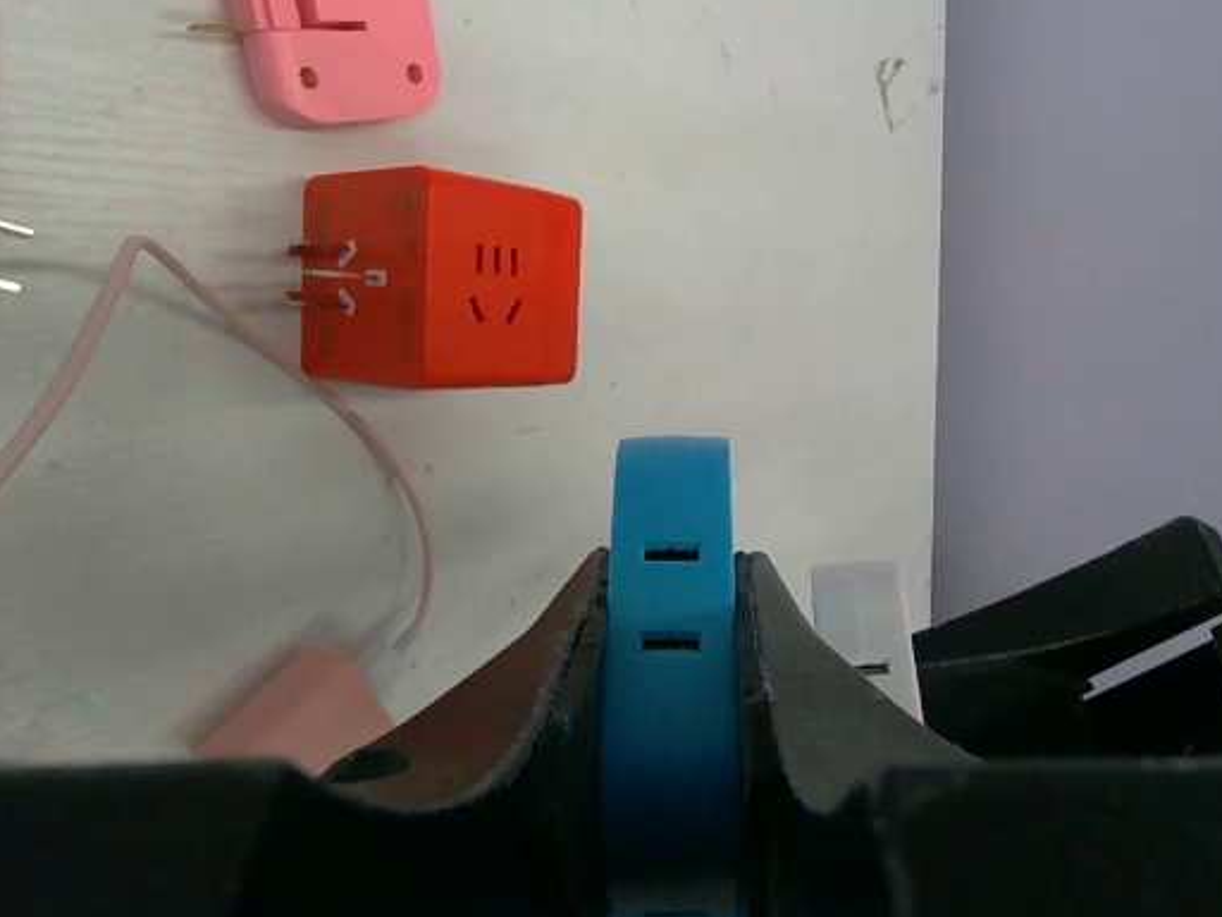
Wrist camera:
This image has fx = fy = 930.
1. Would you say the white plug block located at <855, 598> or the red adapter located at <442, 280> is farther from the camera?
The red adapter
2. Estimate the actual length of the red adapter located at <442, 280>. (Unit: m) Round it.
0.08 meters
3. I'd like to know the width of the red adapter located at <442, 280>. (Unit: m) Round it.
0.06 meters
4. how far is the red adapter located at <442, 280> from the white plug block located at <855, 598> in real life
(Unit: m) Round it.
0.14 meters
